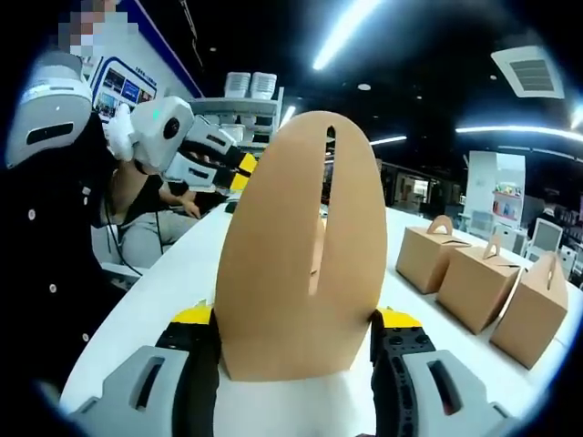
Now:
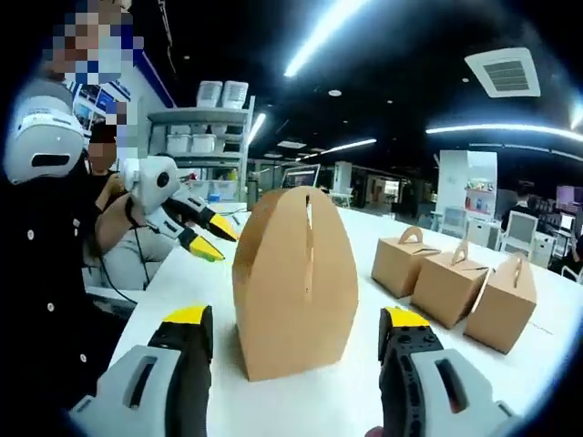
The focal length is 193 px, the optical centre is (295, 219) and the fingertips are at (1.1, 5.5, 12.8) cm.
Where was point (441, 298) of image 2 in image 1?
[469, 297]
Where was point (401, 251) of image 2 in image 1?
[429, 241]
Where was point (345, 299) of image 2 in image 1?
[367, 285]
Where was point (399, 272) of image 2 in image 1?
[425, 265]
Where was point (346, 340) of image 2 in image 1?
[361, 341]
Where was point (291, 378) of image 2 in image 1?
[286, 382]
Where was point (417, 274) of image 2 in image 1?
[445, 268]
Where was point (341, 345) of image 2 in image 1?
[354, 346]
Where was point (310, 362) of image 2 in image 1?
[313, 364]
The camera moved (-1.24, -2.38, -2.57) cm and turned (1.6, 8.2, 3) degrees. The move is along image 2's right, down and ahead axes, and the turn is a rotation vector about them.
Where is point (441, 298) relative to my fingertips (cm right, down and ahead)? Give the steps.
Same point in image 1: (469, 297)
Lens distortion: too large to triangulate
Estimated depth ≈ 20.1 cm
Right of the camera ≈ 20.9 cm
Down from the camera ≈ 11.3 cm
From the fingertips = (right, down, depth) - fingertips = (20.9, 11.3, 20.1) - (1.1, 5.5, 12.8) = (19.8, 5.8, 7.3) cm
Would closing now pinch that exact spot? no
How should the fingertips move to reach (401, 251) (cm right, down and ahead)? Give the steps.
Same point in image 1: (429, 241)
Lens distortion: too large to triangulate
Estimated depth ≈ 28.5 cm
Right of the camera ≈ 17.6 cm
Down from the camera ≈ 5.3 cm
From the fingertips = (right, down, depth) - fingertips = (17.6, 5.3, 28.5) - (1.1, 5.5, 12.8) = (16.5, -0.2, 15.7) cm
Would closing now pinch that exact spot? no
